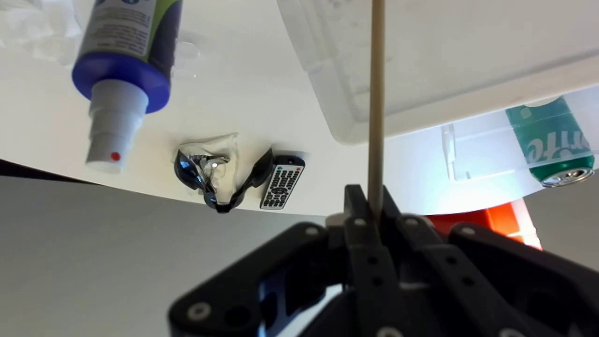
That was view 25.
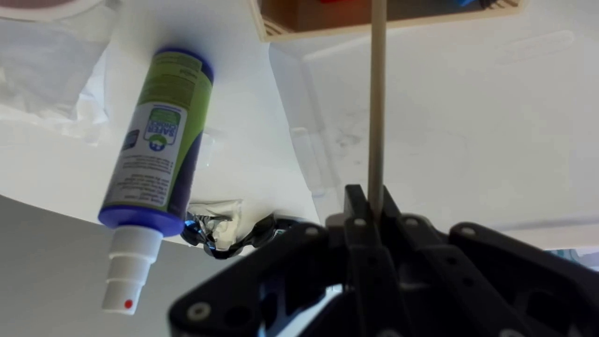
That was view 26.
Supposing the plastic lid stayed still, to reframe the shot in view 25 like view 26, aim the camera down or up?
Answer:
Up.
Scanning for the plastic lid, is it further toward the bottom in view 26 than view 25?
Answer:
Yes.
